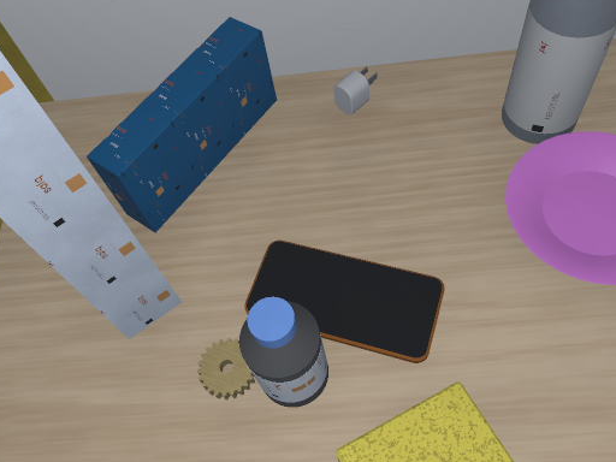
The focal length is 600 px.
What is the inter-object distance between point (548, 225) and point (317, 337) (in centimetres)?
23.8

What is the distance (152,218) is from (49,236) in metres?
0.17

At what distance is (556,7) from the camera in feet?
1.44

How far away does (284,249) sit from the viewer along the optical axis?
51.8 cm

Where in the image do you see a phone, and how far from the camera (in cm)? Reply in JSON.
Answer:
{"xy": [354, 298], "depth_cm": 48.7}

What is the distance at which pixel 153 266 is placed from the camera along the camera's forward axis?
451 millimetres

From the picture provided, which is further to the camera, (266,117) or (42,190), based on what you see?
(266,117)

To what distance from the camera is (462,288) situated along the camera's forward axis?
49.1 cm

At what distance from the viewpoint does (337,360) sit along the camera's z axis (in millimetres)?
471

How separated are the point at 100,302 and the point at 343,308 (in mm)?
189

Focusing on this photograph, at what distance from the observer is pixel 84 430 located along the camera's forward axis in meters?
0.46

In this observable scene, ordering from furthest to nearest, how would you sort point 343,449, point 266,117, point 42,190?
1. point 266,117
2. point 343,449
3. point 42,190

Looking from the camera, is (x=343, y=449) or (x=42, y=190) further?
(x=343, y=449)

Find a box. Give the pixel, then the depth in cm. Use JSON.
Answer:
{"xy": [187, 124], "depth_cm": 51.5}

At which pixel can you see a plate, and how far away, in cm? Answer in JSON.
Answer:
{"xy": [603, 208], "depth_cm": 50.9}

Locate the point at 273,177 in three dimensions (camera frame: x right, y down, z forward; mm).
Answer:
(-33, -51, 569)

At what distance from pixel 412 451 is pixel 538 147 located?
291 millimetres

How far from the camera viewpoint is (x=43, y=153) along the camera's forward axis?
322mm

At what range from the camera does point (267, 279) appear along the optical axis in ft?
1.66

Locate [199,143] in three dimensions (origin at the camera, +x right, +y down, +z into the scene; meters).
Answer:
(-0.099, -0.079, 0.542)
